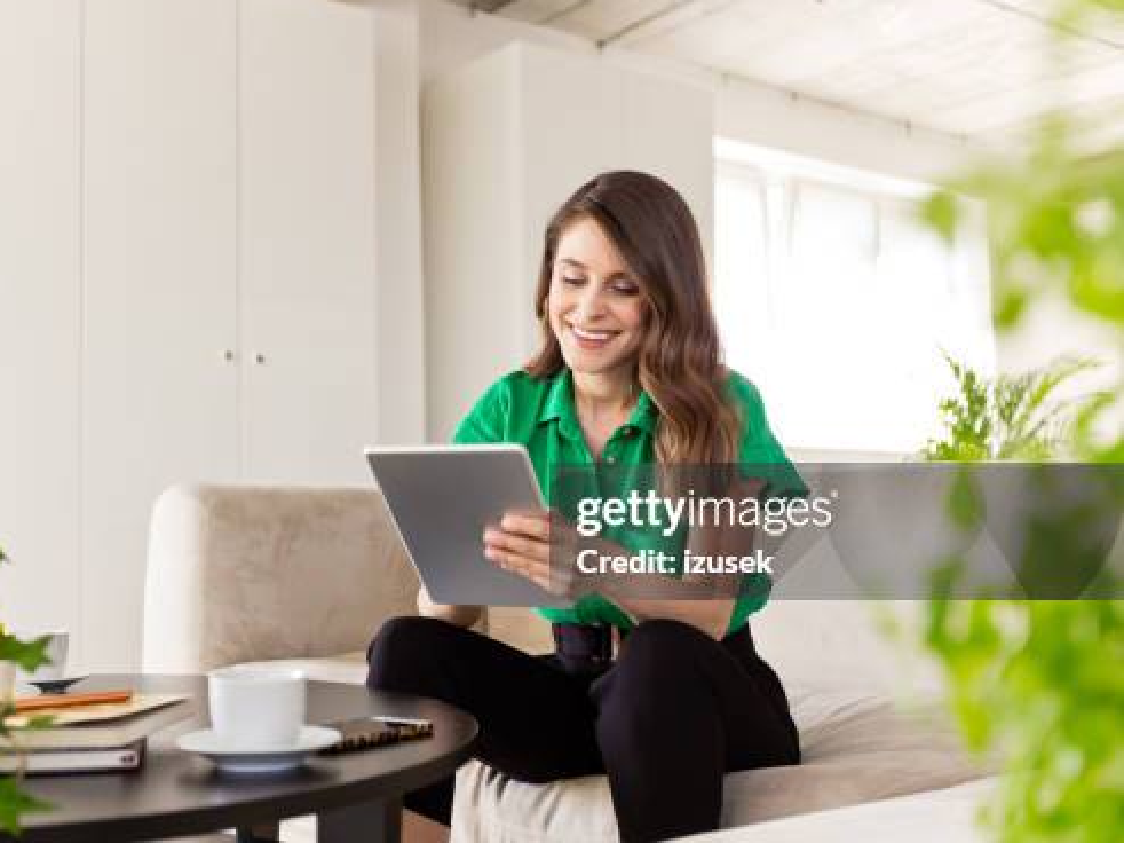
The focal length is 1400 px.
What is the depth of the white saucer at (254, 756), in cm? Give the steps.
Edges: (177, 747), (340, 740)
Physical size ≈ 12.8 cm
Size in the image = √((340 − 177)² + (747 − 740)²) = 163 px
Depth = focal length × physical size / size in the image = 1400 × 12.8 / 163 = 109.9 cm
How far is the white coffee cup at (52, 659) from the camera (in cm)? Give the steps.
Edges: (57, 630), (49, 680)
Physical size ≈ 5.4 cm
Size in the image = √((57 − 49)² + (680 − 630)²) = 51 px
Depth = focal length × physical size / size in the image = 1400 × 5.4 / 51 = 148.2 cm
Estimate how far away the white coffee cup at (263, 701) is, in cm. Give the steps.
Edges: (208, 706), (306, 706)
Physical size ≈ 7.8 cm
Size in the image = 306 − 208 = 98 px
Depth = focal length × physical size / size in the image = 1400 × 7.8 / 98 = 111.4 cm
